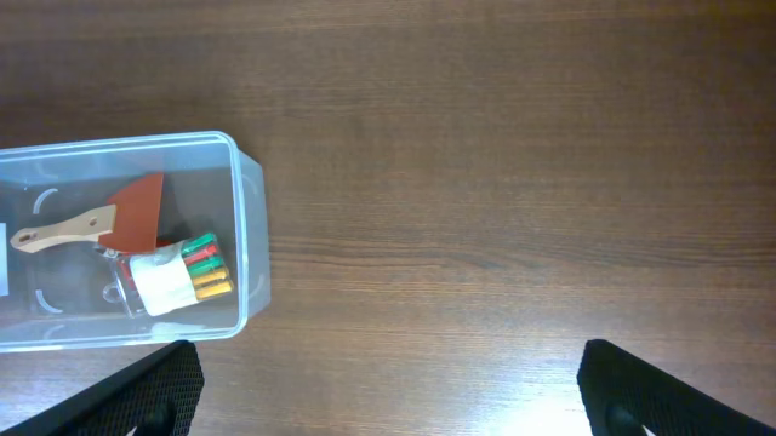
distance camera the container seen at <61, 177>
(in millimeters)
458
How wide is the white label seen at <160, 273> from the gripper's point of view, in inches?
2.0
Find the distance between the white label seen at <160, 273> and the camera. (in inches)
15.7
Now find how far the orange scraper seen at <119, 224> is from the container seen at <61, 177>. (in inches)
4.4
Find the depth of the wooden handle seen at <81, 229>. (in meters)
0.428
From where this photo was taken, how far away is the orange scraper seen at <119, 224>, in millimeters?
426
